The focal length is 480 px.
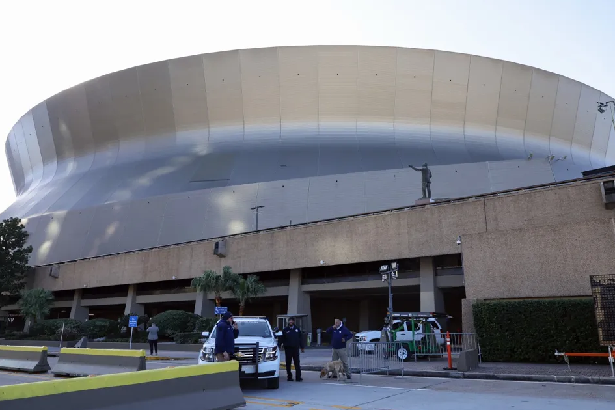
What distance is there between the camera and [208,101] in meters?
48.0

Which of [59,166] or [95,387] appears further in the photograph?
[59,166]

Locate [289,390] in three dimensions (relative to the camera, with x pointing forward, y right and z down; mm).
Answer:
(10880, -416, 4237)

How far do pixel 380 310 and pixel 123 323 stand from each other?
69.3 ft

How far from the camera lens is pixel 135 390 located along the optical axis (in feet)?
22.3

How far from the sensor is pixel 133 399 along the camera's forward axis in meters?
6.73

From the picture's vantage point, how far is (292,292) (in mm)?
32440

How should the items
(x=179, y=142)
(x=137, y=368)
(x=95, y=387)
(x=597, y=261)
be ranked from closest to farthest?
(x=95, y=387)
(x=137, y=368)
(x=597, y=261)
(x=179, y=142)

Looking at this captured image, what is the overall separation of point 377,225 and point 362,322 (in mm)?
15689

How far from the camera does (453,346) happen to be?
684 inches

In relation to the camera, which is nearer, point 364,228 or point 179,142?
point 364,228

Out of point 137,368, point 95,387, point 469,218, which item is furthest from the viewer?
point 469,218

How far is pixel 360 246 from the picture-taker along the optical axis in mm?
28725

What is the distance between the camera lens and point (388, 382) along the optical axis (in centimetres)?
1224

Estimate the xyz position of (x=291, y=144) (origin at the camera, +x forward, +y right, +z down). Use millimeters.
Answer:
(45783, -1562, -5855)

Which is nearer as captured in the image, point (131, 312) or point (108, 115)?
point (131, 312)

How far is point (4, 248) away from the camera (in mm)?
46936

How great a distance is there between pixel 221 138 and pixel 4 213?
32.6 meters

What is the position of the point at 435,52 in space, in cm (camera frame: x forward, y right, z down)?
(4352, 1177, -1400)

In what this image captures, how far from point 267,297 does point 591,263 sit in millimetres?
24333

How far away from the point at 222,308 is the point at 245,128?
85.5 ft

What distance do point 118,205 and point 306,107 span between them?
2052 cm

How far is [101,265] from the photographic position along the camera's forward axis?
42.1 metres
